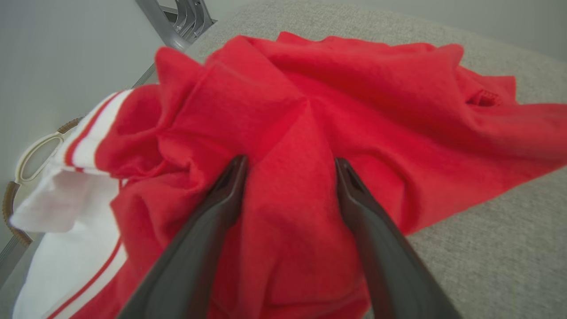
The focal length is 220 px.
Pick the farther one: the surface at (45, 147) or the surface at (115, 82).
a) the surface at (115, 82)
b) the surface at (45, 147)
a)
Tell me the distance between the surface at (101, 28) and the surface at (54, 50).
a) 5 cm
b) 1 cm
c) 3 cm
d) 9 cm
d)
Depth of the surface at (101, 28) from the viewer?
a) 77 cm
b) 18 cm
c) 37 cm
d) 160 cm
c)
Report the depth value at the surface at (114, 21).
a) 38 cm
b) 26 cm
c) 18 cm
a)
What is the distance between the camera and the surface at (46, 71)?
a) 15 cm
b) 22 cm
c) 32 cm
c)
